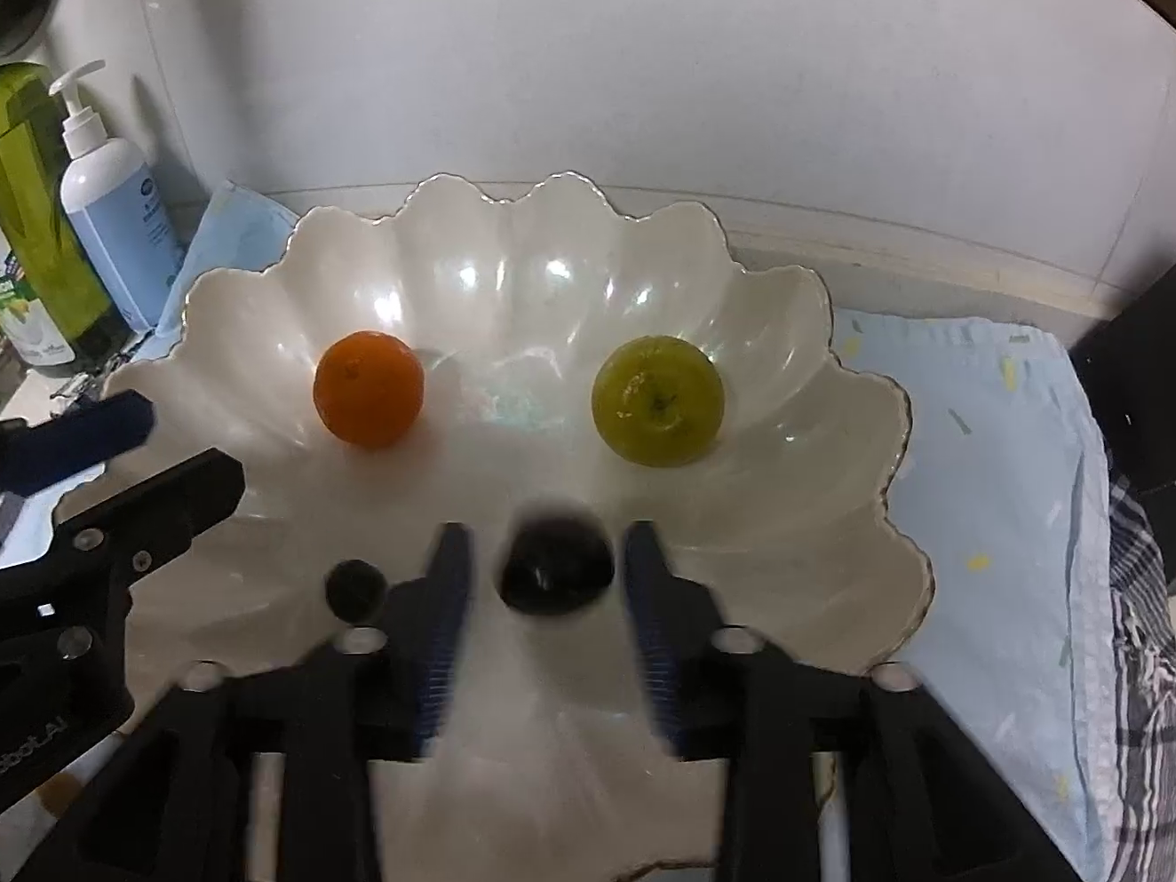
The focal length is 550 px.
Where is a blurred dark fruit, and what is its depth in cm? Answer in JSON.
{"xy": [558, 569], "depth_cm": 10.5}
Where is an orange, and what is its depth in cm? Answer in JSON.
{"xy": [369, 387], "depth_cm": 20.0}
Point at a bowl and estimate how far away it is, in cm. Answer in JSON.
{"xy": [851, 401], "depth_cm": 15.8}
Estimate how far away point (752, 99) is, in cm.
21.1
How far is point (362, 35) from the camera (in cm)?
21.1
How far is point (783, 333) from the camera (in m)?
0.188
